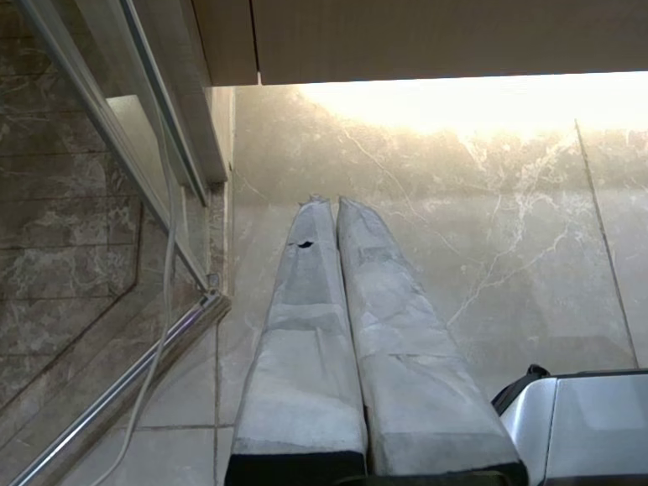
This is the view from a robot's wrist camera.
point (105, 350) distance from viewpoint (m) = 0.706
lens-to-point (167, 363) distance (m) = 0.719
point (39, 3) z distance from camera (m) = 0.256
lens-to-point (221, 417) distance (m) = 0.708
point (345, 157) z-depth (m) = 0.876
spatial distance point (239, 235) to point (39, 3) (m) = 0.572
point (239, 235) observed depth (m) = 0.818
